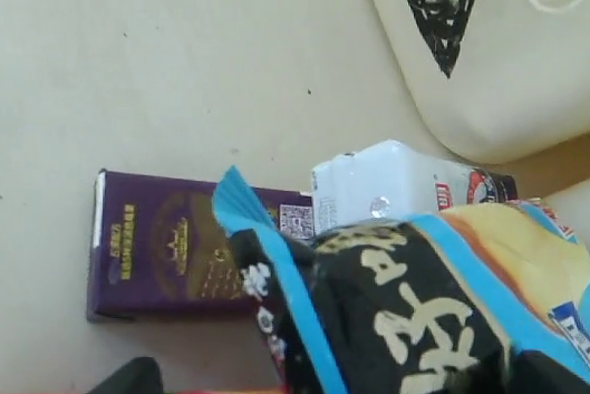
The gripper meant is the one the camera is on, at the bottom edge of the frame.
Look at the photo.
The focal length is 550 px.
Would lining up on the purple box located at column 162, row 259 mean heading right? Return a boolean. Answer: false
In the direction the fingers point, how far is the purple box ahead of the jaws in millimetres? Number only. Answer: 75
